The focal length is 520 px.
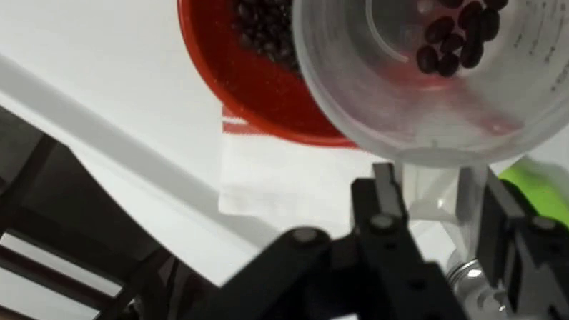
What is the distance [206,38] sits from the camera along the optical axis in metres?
0.32

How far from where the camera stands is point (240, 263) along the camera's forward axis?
1.687 feet

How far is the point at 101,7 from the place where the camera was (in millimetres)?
371

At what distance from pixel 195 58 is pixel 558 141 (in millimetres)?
248

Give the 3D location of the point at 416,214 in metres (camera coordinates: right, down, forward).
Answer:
(0.058, 0.024, 0.226)

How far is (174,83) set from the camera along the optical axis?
39.8cm

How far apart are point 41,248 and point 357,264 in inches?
41.79

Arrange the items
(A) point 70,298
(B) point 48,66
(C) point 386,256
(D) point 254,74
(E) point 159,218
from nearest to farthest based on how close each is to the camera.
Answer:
(C) point 386,256 < (D) point 254,74 < (B) point 48,66 < (E) point 159,218 < (A) point 70,298

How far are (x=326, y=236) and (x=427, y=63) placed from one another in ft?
0.61

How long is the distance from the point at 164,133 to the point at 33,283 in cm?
76.7

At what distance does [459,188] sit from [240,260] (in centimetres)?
37.6

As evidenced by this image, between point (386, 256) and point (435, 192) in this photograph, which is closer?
point (386, 256)

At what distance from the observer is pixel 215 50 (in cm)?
32.7

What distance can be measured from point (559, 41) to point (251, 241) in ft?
1.02

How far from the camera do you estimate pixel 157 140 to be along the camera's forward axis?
0.43 meters

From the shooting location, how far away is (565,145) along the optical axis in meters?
0.35

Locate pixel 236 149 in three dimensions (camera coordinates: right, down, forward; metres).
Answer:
(-0.037, -0.008, 0.419)

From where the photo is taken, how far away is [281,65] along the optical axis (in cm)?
35.3

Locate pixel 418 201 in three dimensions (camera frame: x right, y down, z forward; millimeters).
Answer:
(58, 18, 225)

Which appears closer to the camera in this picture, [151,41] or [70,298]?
[151,41]

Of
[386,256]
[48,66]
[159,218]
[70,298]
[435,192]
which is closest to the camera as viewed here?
[386,256]

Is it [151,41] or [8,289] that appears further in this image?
[8,289]

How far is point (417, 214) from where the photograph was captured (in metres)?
0.23
